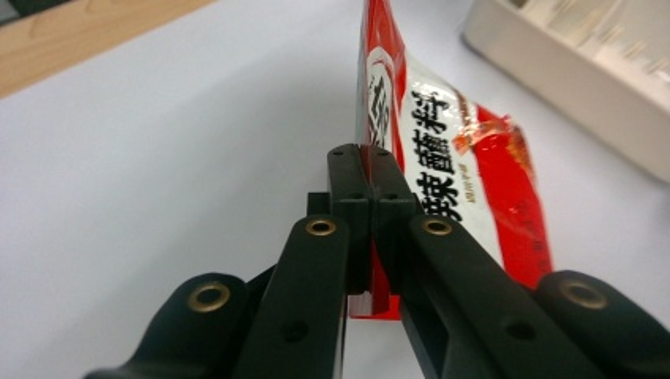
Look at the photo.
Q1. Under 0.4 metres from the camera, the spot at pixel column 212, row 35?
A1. yes

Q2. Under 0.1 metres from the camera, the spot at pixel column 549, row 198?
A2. no

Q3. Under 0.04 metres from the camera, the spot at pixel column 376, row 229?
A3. no

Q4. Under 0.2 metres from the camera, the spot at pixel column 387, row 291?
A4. yes

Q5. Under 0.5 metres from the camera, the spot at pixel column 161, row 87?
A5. yes

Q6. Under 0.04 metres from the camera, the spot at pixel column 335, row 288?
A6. no

